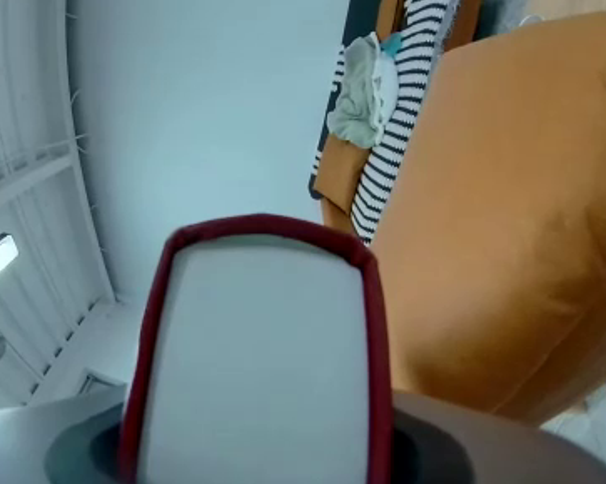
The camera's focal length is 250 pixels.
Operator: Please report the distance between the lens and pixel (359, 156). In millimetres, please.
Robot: About 1457 mm.
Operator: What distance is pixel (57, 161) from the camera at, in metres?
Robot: About 1.394 m.
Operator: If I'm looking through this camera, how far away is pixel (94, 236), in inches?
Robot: About 80.2 in.
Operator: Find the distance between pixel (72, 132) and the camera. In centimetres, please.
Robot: About 147.8 cm.
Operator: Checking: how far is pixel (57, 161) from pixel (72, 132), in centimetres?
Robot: About 27.8 cm.
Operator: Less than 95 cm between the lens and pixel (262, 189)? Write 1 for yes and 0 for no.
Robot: 0
